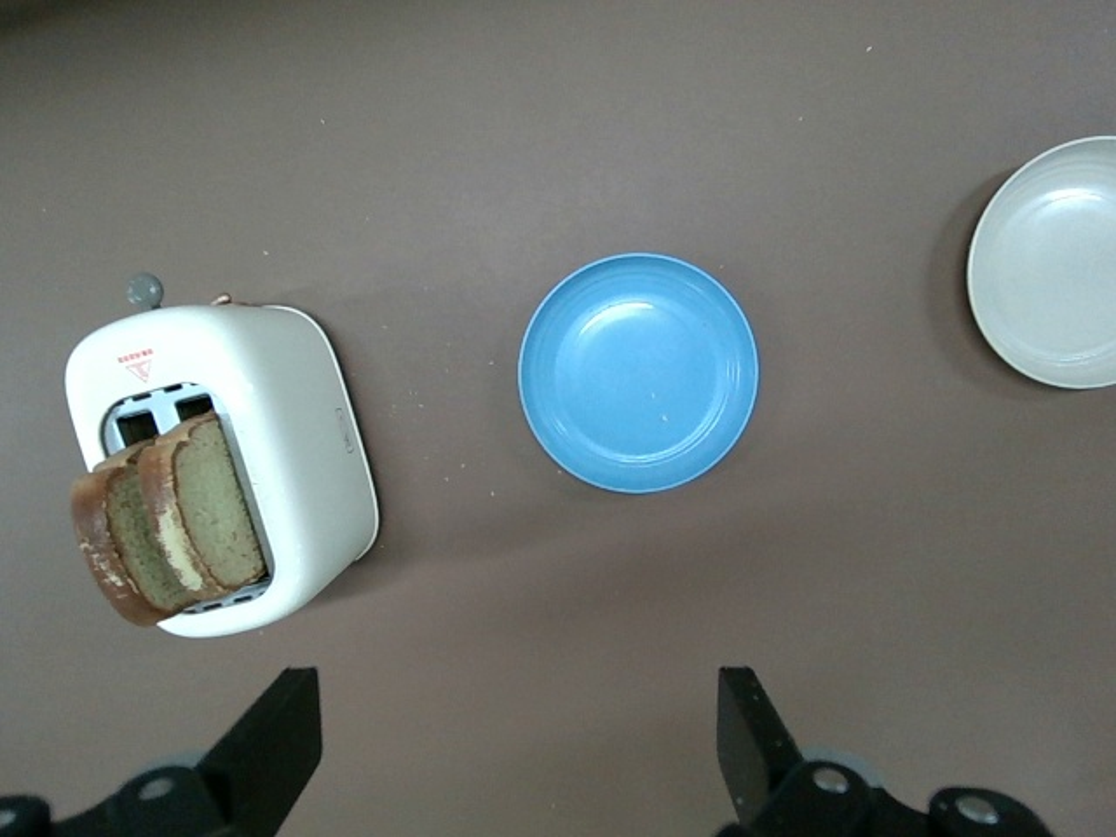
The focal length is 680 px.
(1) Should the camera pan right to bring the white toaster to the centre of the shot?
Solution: No
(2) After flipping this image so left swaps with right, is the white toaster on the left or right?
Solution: Right
